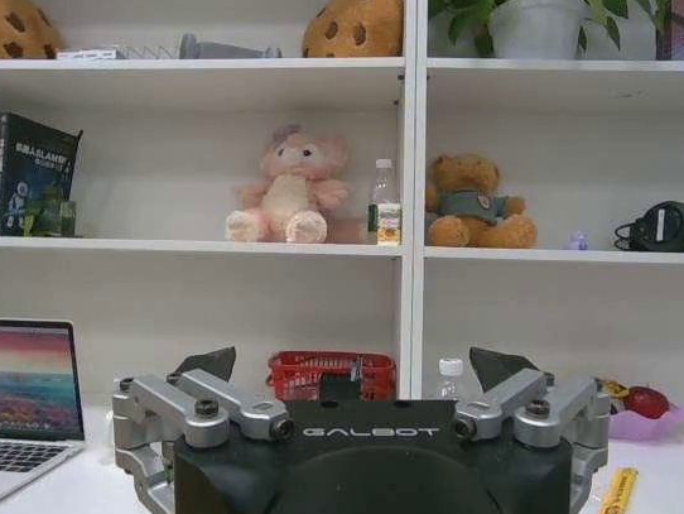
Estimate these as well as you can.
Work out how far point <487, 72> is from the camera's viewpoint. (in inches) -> 35.6 inches
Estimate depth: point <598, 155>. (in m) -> 1.112 meters
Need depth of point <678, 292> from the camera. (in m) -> 1.098 meters
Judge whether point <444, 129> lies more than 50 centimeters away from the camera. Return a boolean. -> true
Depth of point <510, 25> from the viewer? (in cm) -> 92.9 centimeters
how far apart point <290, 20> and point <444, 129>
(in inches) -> 17.4 inches
